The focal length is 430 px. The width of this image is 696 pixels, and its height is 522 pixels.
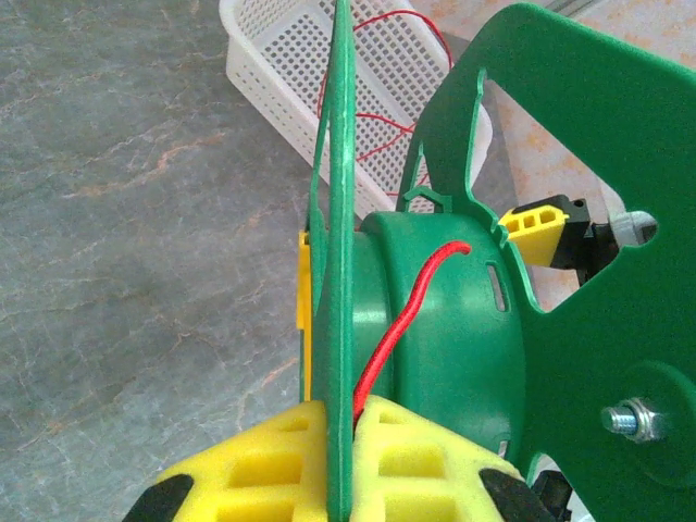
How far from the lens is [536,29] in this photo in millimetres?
133

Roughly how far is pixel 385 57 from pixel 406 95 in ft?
0.203

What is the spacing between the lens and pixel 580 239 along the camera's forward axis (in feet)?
0.984

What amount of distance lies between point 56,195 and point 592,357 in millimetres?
435

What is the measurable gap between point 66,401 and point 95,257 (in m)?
0.129

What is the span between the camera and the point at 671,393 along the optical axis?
7.9 cm

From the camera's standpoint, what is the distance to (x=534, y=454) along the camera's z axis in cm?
11.9

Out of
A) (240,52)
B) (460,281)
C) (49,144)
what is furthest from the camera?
(240,52)

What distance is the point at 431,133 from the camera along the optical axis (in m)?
0.211

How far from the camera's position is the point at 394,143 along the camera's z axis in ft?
2.106

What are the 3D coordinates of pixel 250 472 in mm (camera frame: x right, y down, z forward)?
(-16, 35, 72)

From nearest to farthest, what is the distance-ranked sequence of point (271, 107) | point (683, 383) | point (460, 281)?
1. point (683, 383)
2. point (460, 281)
3. point (271, 107)

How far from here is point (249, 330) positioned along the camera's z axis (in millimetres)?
469

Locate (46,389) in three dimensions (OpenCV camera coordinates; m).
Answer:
(-0.250, 0.108, 0.357)

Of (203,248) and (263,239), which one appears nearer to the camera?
(203,248)

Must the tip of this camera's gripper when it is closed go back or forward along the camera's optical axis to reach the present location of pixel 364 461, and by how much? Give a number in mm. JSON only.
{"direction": "back", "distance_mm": 27}

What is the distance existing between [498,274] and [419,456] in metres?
0.080

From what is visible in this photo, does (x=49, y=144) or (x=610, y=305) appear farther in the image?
(x=49, y=144)

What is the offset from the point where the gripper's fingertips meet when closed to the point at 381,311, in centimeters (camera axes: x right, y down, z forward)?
(1.0, -2.0, 3.1)

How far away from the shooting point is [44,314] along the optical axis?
14.35 inches

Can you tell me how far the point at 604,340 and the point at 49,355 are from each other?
16.24 inches

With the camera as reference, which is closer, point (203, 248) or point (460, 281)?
point (460, 281)

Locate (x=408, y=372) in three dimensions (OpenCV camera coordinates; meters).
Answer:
(0.018, 0.030, 0.116)

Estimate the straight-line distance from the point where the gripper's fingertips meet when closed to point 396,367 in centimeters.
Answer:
2.9

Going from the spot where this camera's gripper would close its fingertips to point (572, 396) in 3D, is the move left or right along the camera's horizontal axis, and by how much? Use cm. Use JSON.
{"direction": "right", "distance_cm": 5.7}

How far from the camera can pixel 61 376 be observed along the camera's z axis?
364 mm

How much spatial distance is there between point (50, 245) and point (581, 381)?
420 mm
